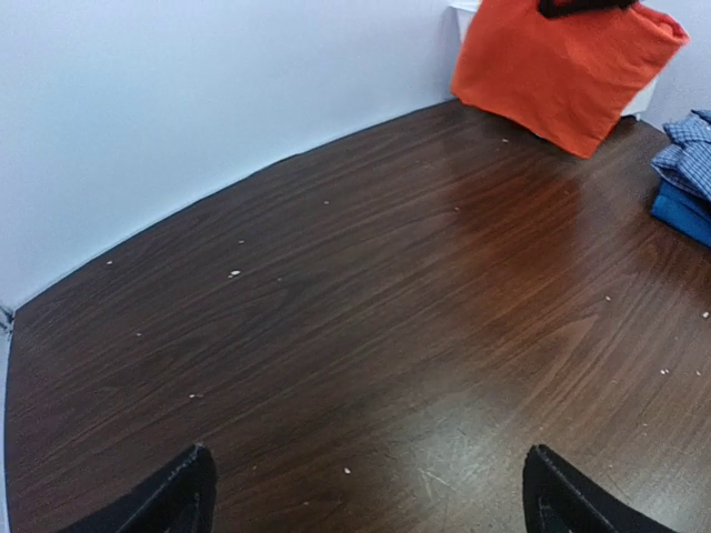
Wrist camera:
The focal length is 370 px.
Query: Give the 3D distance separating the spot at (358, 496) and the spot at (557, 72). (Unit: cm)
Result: Roughly 41.3 cm.
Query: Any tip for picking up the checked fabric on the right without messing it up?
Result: Support it from below, keep the folds together
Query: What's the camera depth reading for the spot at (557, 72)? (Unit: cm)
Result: Roughly 29.9 cm.
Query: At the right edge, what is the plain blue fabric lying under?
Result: The blue checked fabric
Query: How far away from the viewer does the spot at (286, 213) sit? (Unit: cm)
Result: Roughly 43.8 cm.
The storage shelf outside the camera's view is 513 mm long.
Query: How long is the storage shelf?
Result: 513 mm
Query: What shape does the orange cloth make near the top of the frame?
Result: It's roughly four-sided, with a corner pointing down.
